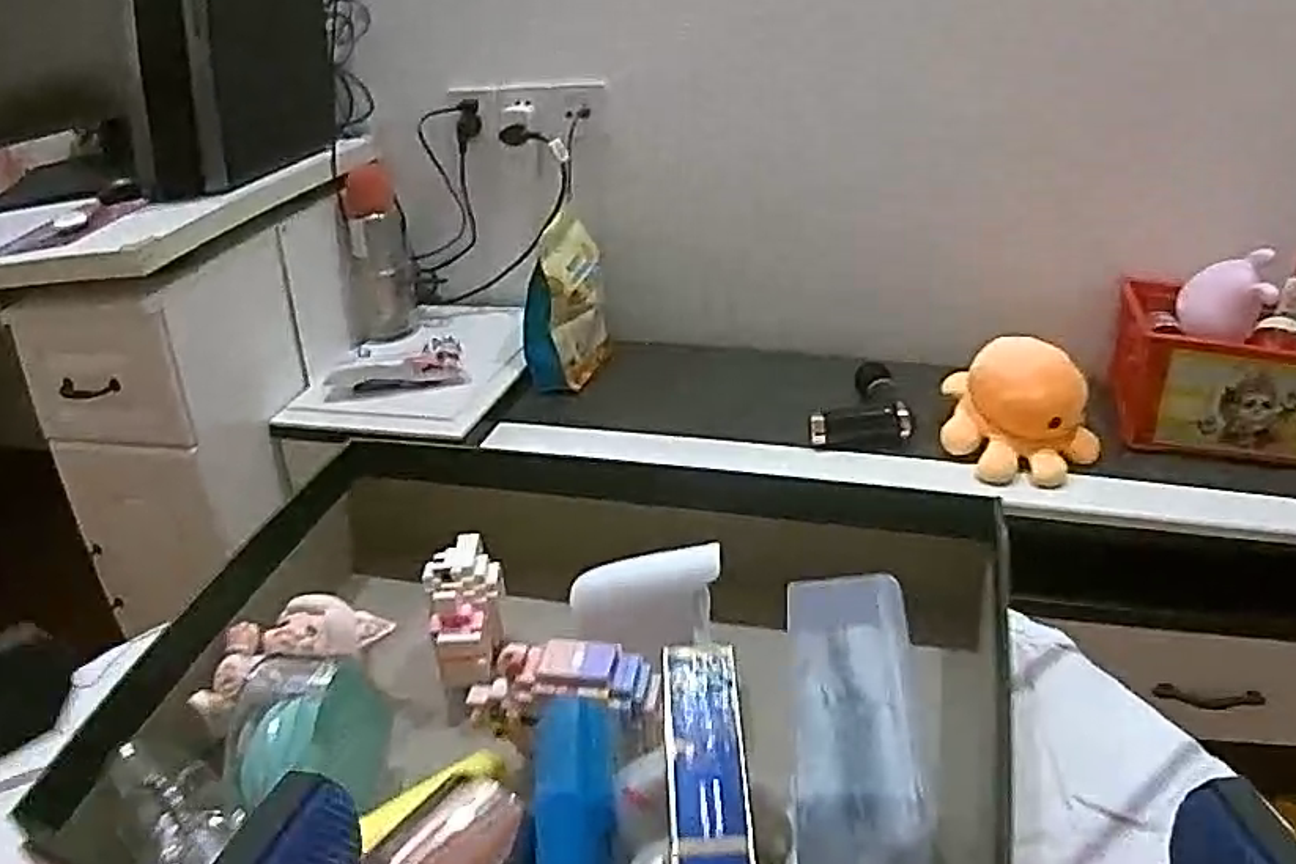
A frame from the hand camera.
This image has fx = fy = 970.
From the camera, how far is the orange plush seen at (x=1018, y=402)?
Depth: 106.7 centimetres.
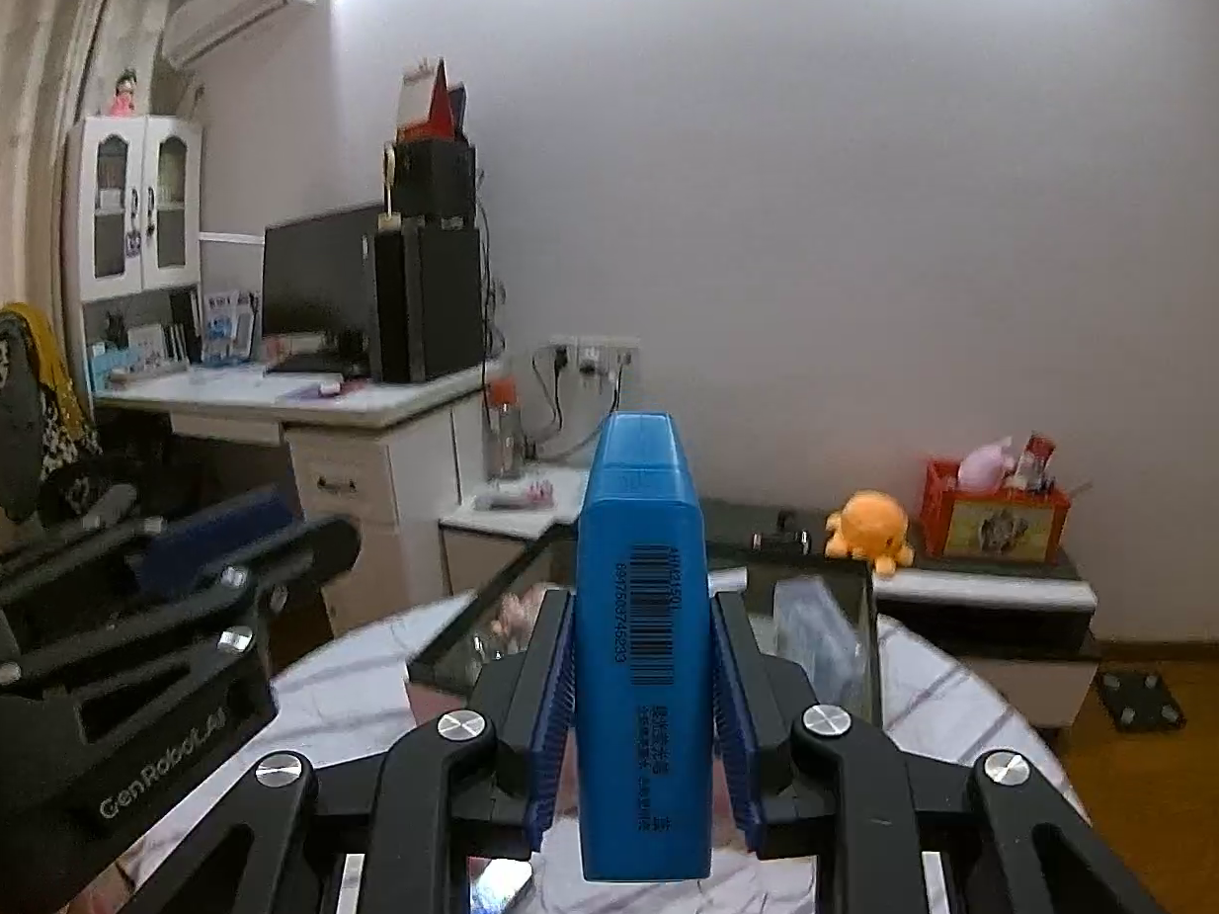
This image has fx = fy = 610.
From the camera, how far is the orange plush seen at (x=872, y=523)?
Depth: 115.4 centimetres.
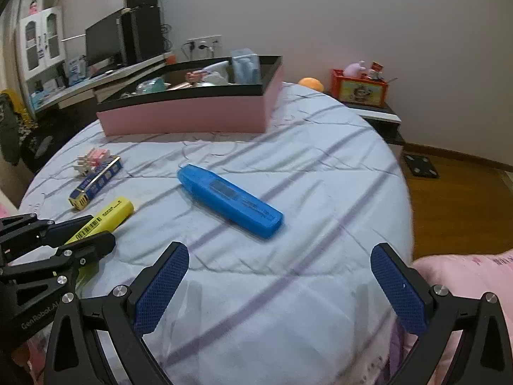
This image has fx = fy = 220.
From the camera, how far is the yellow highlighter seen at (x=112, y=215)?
Depth: 13.7 centimetres.
